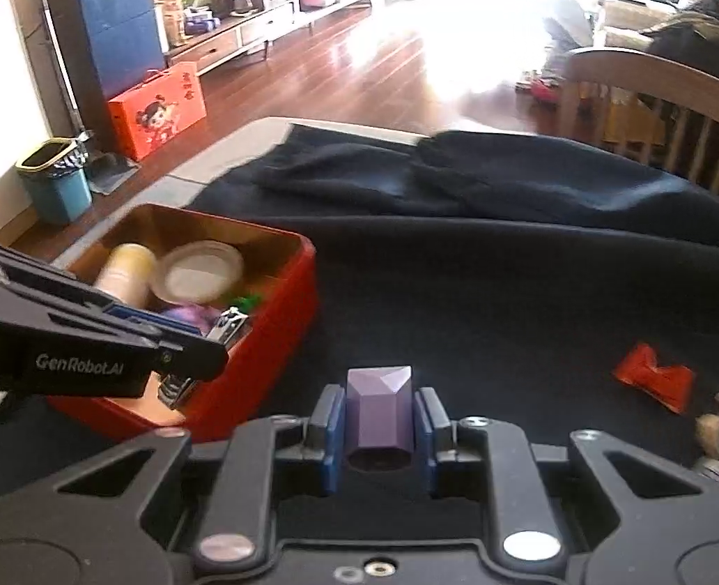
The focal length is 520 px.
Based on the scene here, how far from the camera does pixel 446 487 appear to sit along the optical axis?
97 mm

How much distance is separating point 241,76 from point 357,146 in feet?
8.820

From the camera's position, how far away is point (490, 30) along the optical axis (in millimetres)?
3265

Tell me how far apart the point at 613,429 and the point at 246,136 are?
54.4 centimetres

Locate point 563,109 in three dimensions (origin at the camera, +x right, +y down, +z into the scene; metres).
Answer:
(0.397, -0.357, 0.913)

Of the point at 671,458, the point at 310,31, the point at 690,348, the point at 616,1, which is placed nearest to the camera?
the point at 671,458

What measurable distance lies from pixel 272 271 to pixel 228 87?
8.823 ft

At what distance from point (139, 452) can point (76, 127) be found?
2.332 meters

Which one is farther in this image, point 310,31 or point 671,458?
point 310,31

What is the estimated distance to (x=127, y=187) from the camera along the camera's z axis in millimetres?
1990

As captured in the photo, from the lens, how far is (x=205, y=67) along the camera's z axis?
252.0cm

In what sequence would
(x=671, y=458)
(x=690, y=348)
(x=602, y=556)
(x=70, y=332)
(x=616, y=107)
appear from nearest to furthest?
(x=602, y=556) → (x=70, y=332) → (x=671, y=458) → (x=690, y=348) → (x=616, y=107)

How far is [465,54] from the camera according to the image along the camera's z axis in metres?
3.036

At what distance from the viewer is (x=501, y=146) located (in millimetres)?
492

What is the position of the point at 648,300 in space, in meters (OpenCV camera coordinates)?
(0.224, 0.008, 0.360)

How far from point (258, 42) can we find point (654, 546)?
10.677 ft

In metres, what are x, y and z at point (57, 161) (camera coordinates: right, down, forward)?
(-1.142, -0.482, 1.675)

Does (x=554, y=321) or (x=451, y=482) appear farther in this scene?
(x=554, y=321)

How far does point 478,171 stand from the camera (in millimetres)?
481

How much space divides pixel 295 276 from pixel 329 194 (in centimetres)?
17.3

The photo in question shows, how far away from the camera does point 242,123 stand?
2.394 meters

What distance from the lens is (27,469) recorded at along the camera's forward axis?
0.998 feet
